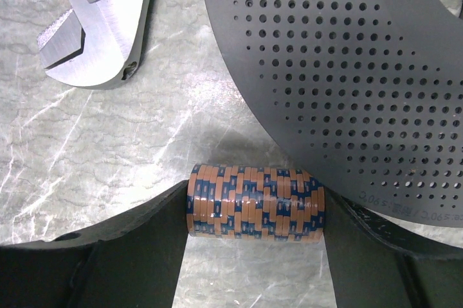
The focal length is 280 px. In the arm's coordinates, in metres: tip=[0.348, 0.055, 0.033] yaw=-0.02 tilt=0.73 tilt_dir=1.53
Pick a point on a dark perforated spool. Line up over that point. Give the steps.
Dark perforated spool: pixel (391, 91)
Going straight down, the gripper lands at: (257, 188)
Error right in the picture ~ 0.047 m
Error up in the picture ~ 0.048 m
Picture right, in the arm's axes = (cos(yaw), sin(yaw)) = (cos(-0.02), sin(-0.02)) = (1.000, -0.020)
Picture up, in the arm's axes = (-sin(yaw), cos(yaw)) = (0.020, 1.000)
Move = error right * picture right + error up * picture up = 0.047 * (1.000, -0.020) + 0.048 * (0.020, 1.000) = (0.048, 0.047) m
Target = tip + move = (0.348, 0.055) + (0.048, 0.047) = (0.396, 0.102) m
Length of the move = sqrt(0.048**2 + 0.047**2) = 0.067 m
Lined up to begin with (within 0.02 m)? 0.067 >= 0.02, so no
